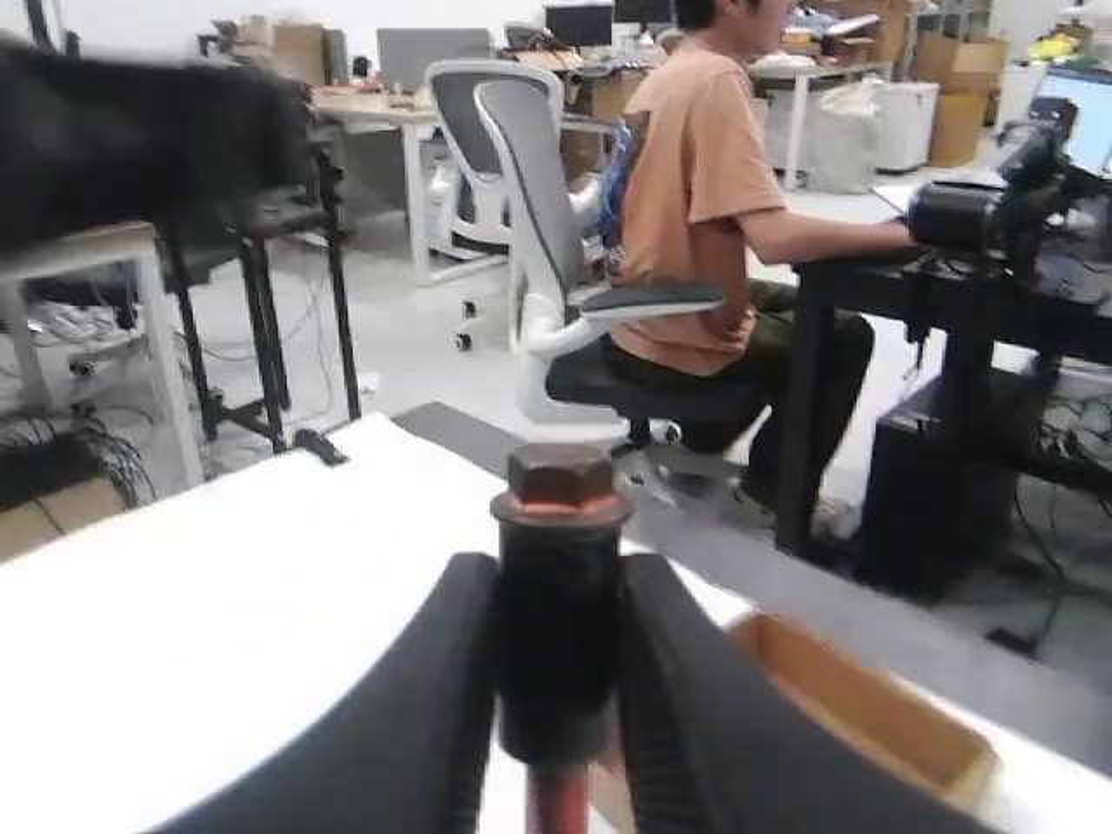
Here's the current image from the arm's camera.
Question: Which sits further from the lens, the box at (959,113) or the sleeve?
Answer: The box.

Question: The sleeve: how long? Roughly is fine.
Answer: 0.2 m.

